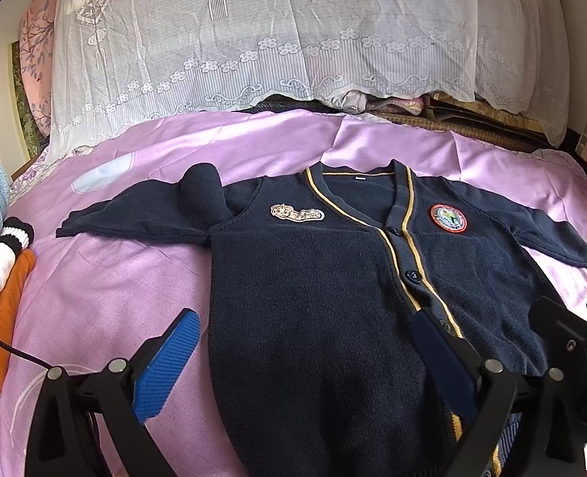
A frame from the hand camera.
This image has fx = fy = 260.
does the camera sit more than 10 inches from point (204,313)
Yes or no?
No.
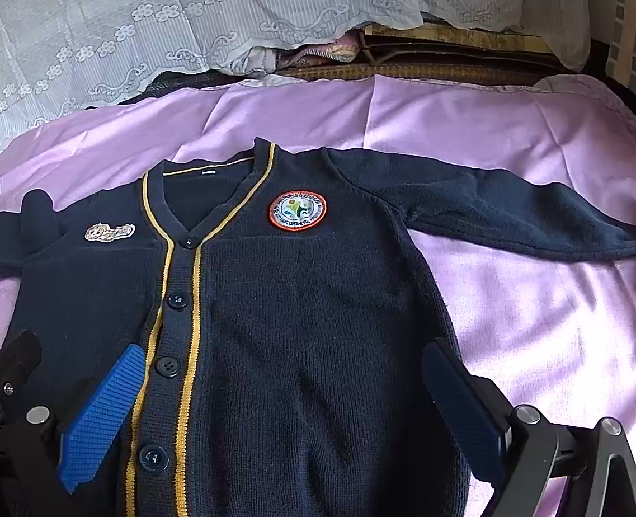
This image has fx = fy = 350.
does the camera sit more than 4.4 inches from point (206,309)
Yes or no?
Yes.
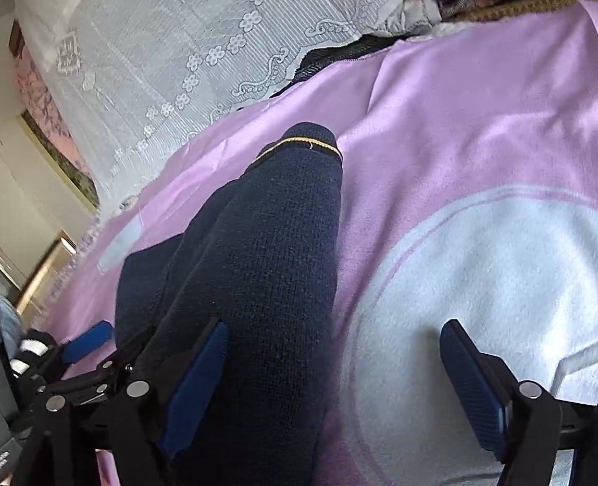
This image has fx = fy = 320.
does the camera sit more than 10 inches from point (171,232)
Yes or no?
Yes.
